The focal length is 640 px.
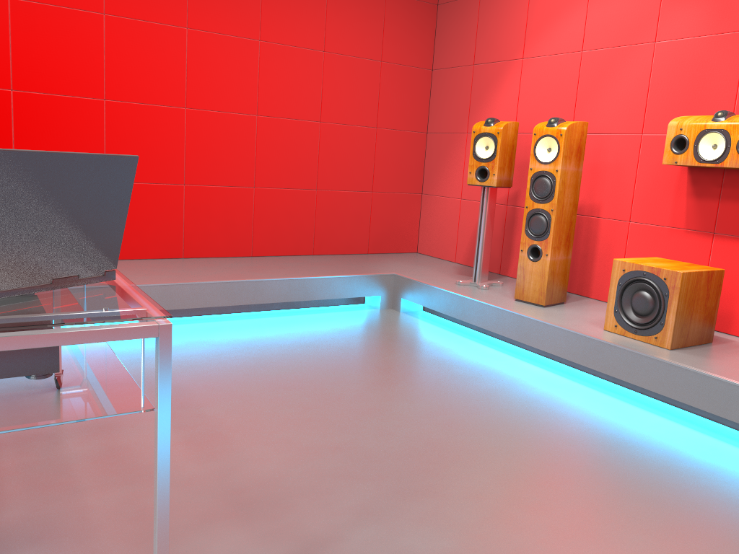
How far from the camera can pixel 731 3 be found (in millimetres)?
3194

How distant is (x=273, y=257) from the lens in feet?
15.4

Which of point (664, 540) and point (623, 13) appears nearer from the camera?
point (664, 540)

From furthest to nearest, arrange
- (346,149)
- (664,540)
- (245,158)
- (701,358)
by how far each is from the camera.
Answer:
(346,149), (245,158), (701,358), (664,540)

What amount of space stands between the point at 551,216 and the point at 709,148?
32.5 inches

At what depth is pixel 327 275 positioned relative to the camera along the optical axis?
414 cm

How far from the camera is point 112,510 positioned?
177 centimetres

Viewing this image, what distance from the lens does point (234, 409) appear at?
252 cm

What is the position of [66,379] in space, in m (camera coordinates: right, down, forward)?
(-0.67, 0.22, 1.41)

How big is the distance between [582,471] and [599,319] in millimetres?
1369

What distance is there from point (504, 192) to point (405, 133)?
106 centimetres

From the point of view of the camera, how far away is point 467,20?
4817 mm

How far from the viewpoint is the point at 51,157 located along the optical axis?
1.18 metres

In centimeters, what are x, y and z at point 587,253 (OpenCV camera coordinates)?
(136, -15, 398)

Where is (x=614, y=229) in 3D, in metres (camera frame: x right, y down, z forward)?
(1.46, -0.28, 3.81)

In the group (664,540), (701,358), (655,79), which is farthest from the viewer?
(655,79)

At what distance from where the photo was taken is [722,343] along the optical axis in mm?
3089

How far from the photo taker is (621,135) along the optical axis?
147 inches

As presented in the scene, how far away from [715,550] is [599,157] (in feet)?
8.57

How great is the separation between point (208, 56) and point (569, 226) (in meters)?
2.55

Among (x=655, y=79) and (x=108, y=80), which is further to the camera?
(x=108, y=80)

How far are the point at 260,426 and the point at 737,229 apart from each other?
8.31ft
